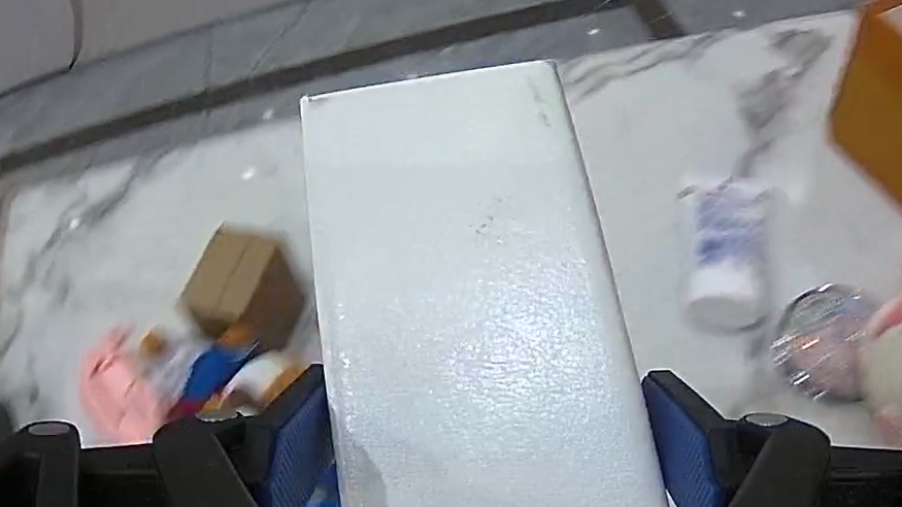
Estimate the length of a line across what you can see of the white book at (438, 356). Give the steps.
True size ~ 5.2 cm
Edge pixels: (326, 374), (625, 328)
Size in pixels = sqrt((625 - 326)**2 + (374 - 328)**2) = 303 px
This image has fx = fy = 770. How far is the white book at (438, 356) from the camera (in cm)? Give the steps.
Distance from the camera = focal length * true size / size in pixels = 770 * 5.2 / 303 = 13.2 cm
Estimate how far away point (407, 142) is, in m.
0.143
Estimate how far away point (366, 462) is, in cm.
12.1
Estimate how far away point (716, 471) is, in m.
0.101
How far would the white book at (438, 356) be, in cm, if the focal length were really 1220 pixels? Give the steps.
Distance from the camera = focal length * true size / size in pixels = 1220 * 5.2 / 303 = 20.9 cm
